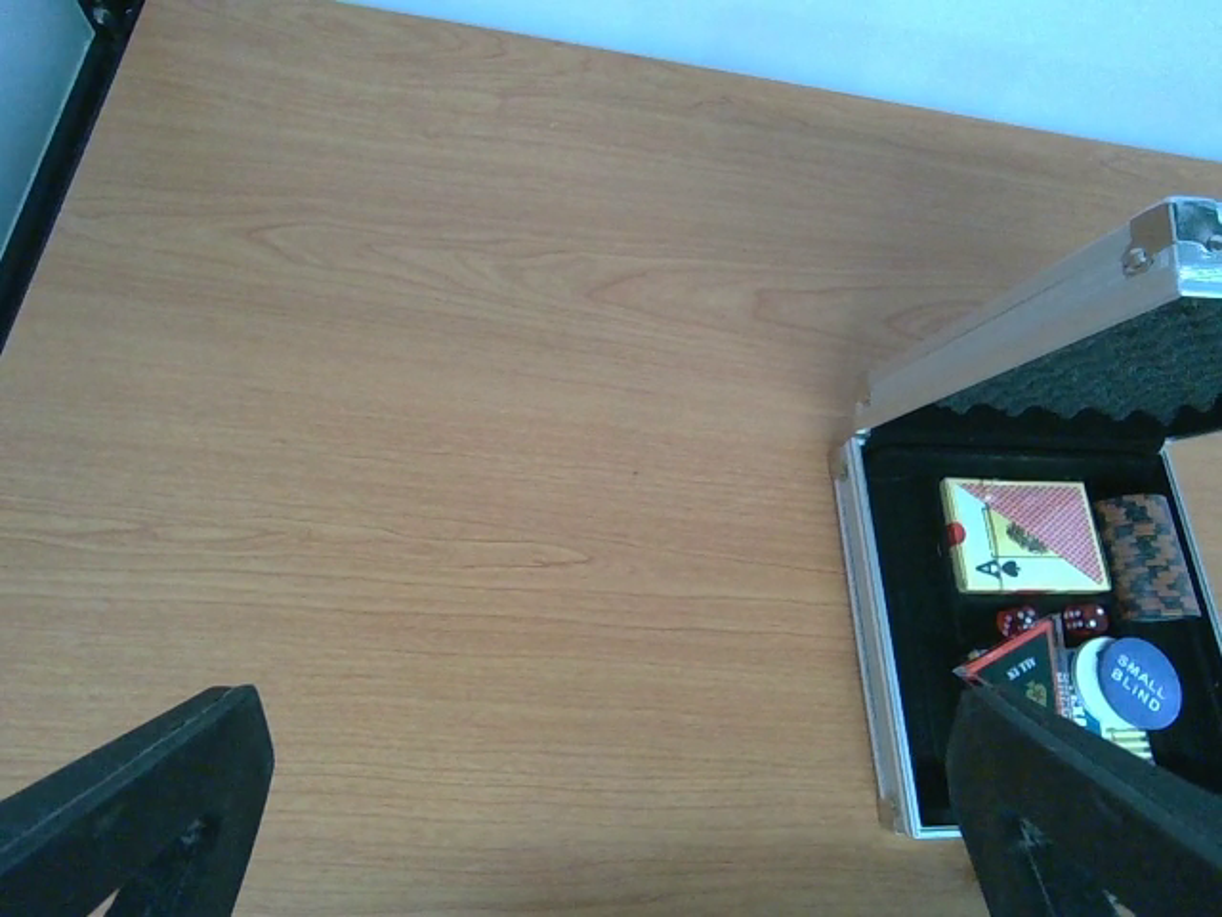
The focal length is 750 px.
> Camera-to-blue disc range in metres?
Looks like 0.393 m.
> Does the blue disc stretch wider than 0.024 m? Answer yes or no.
Yes
